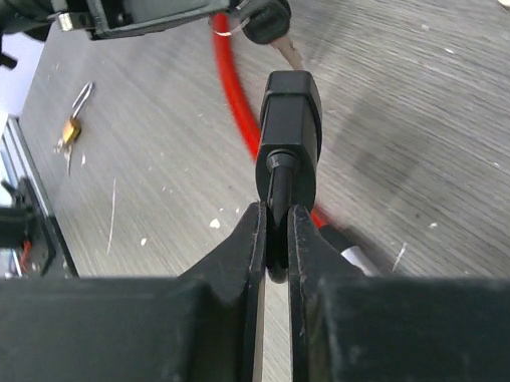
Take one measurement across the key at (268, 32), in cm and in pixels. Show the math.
Physical size ≈ 2.4 cm
Opposite edges: (247, 37), (288, 29)
Apparent size = √((288 − 247)² + (37 − 29)²) = 42 px
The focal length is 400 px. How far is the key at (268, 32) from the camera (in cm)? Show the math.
Depth = focal length × physical size / apparent size = 400 × 2.4 / 42 = 22.9 cm
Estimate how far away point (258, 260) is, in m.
0.092
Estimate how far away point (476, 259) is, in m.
0.182
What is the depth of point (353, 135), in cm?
23.6
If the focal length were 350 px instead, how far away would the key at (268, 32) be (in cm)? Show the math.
Depth = focal length × physical size / apparent size = 350 × 2.4 / 42 = 20.0 cm
